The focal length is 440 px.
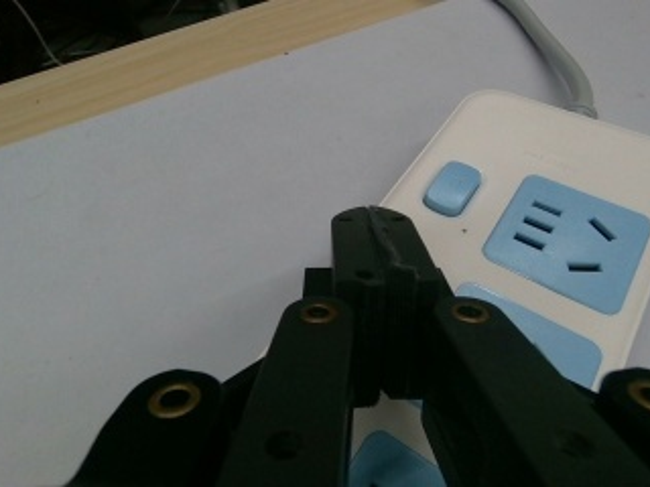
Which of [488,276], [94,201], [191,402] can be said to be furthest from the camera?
[94,201]

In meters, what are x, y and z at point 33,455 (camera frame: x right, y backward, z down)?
(-0.082, -0.126, 0.060)

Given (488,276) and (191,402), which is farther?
(488,276)

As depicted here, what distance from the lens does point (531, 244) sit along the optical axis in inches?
4.43

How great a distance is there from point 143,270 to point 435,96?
14.0 cm

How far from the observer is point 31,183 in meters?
0.191

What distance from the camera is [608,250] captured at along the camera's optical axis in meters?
0.108

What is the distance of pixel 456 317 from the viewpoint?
7.2cm

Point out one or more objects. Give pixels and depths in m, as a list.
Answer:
- blue socket (567, 242): 0.111 m

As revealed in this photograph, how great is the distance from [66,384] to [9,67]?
1.610 metres

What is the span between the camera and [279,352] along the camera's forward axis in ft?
0.210

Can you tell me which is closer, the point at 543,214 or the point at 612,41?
the point at 543,214

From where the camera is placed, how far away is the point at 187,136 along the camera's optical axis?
0.644 feet

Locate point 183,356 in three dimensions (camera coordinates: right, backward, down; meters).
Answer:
(-0.044, -0.138, 0.035)

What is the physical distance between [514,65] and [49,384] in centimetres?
22.1

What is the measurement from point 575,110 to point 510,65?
5.7 centimetres

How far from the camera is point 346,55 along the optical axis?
8.56 inches

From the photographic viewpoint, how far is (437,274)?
8.0 centimetres
